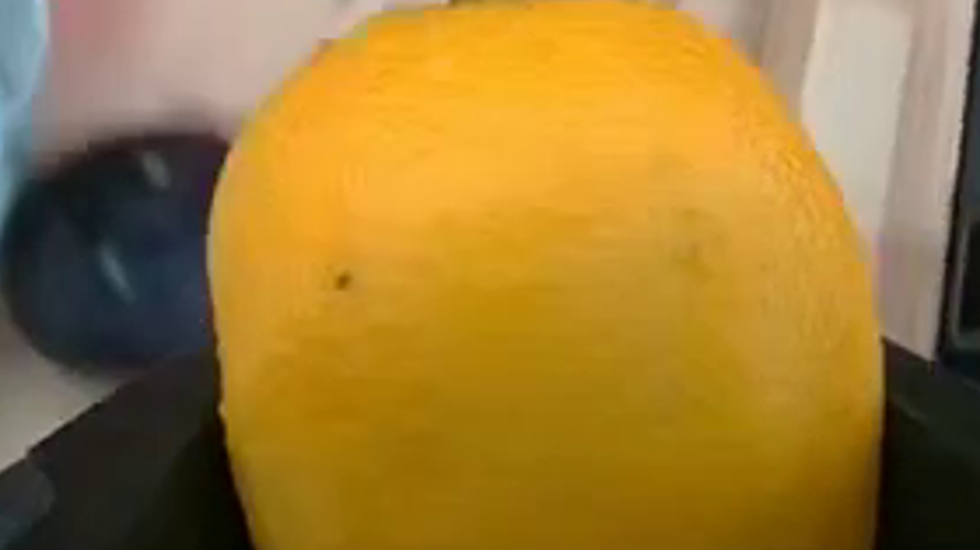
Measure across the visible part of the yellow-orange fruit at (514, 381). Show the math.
True size ~ 4.8 cm
Edge pixels: (222, 381), (883, 381)
Size in pixels = 883 - 222 = 661 px
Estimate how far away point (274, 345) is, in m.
0.078
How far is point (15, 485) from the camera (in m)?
0.072
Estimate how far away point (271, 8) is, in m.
0.324
